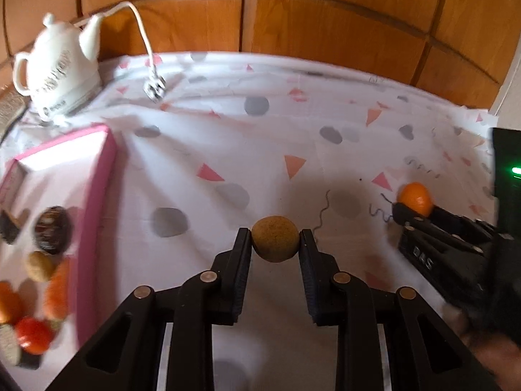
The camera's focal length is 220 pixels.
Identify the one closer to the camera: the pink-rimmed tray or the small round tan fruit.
small round tan fruit
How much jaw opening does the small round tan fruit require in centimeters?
2.5
